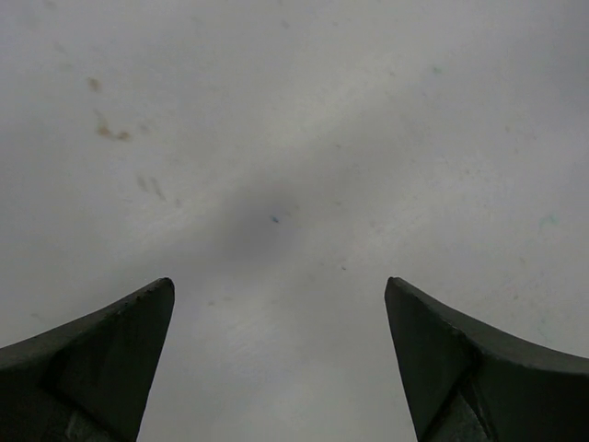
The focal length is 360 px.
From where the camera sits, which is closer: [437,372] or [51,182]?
[437,372]

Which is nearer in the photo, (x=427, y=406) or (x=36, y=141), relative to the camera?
(x=427, y=406)

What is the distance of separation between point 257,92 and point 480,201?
192 mm

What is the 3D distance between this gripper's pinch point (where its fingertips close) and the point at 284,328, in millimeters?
143

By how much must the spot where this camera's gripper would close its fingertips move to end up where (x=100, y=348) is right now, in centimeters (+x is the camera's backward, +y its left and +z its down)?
(5.8, 4.3, 0.7)

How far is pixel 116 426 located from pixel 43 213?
0.212 metres

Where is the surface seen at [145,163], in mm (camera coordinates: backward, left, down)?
(-255, 111, -43)

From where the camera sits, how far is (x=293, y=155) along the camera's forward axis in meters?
0.265

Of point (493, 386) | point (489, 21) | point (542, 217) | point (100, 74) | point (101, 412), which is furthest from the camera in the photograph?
point (542, 217)

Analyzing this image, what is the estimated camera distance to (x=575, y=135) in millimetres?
285

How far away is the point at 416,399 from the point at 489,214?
0.713ft

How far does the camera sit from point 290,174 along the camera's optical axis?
26.7cm

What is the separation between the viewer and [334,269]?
0.914 feet

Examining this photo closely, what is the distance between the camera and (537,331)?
0.302 m

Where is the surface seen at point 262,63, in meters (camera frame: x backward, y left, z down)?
(-0.256, 0.027, -0.115)

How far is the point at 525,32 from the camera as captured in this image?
272 mm

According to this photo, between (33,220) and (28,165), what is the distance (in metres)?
0.039

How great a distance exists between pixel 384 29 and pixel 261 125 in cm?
11.5

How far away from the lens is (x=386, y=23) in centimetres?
26.1

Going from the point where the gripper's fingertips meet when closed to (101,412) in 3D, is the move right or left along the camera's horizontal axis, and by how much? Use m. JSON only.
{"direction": "left", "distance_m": 0.043}

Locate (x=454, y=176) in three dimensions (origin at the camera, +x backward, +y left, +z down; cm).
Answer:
(-27.9, -12.0, -3.7)

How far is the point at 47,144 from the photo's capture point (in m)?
0.248

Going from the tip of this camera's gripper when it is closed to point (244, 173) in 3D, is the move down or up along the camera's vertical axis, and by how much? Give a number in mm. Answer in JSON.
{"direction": "up", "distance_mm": 61}

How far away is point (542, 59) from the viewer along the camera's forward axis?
0.276m

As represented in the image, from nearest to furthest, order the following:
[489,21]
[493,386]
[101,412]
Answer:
1. [493,386]
2. [101,412]
3. [489,21]

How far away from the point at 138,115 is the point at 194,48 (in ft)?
0.202
